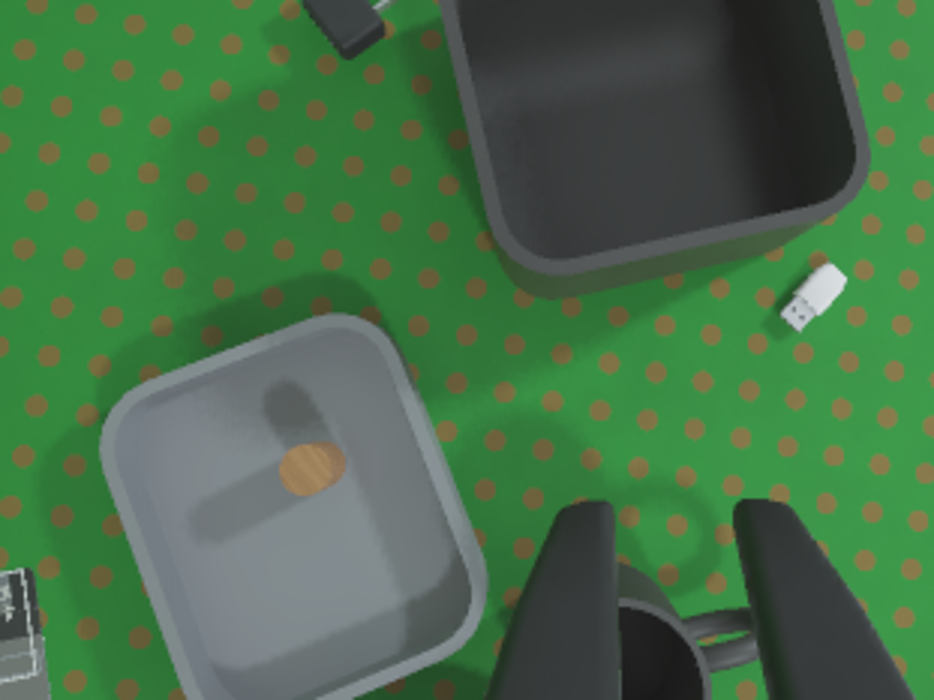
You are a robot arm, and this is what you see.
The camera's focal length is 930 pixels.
> Horizontally speaking, is the plug seen at (812,295) right of the tool tip? (yes/no)
Yes
> Horizontally speaking, is the plug seen at (349,10) right of the tool tip? (yes/no)
No
> Horizontally speaking, is the cylinder right of the tool tip? (yes/no)
No
> Horizontally speaking, is the tray seen at (283,563) right of the tool tip? (yes/no)
No
> Horizontally speaking, is the spot at pixel (427,67) right of the tool tip? (yes/no)
No
> State the distance between the gripper fingertips and the mug. Roughly is fine.
About 31 centimeters
> Along the line the hand is pointing, how far ahead of the fingertips does the cylinder lie? Roughly is fine.
About 21 centimeters
